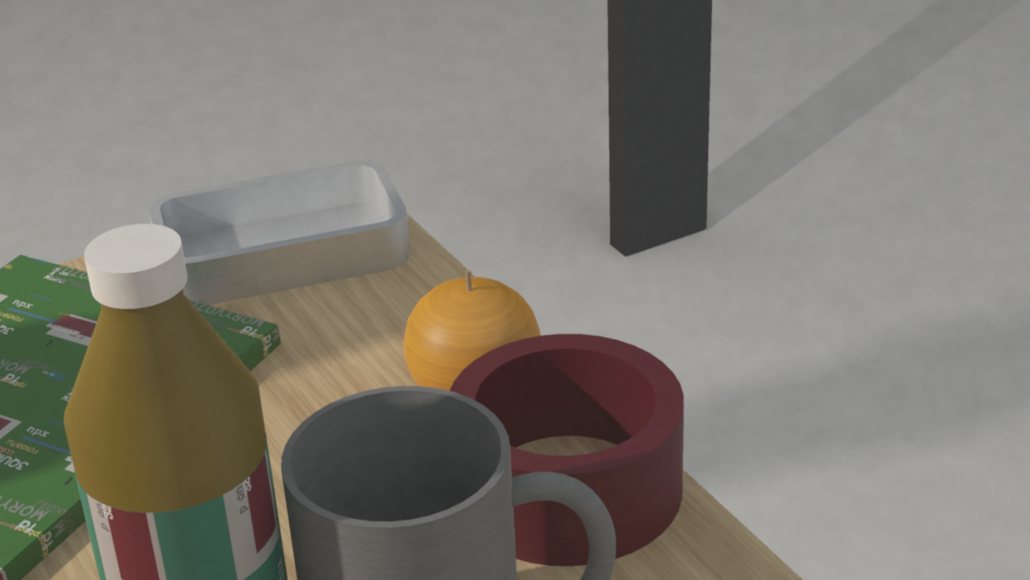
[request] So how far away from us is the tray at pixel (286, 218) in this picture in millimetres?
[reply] I'd estimate 930 millimetres.
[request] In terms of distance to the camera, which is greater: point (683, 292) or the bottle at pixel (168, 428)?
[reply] Point (683, 292) is further.
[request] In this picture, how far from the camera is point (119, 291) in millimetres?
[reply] I'd estimate 513 millimetres.
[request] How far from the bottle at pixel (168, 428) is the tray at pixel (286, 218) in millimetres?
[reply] Around 413 millimetres.
